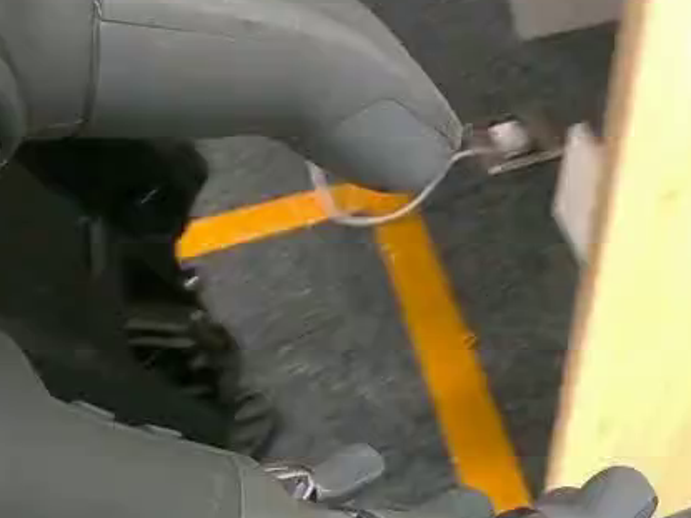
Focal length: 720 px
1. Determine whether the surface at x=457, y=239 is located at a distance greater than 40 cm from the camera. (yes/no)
Yes
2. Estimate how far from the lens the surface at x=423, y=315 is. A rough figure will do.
Roughly 83 cm
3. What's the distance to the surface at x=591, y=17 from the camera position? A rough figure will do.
Roughly 119 cm
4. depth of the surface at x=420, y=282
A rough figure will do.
Roughly 87 cm
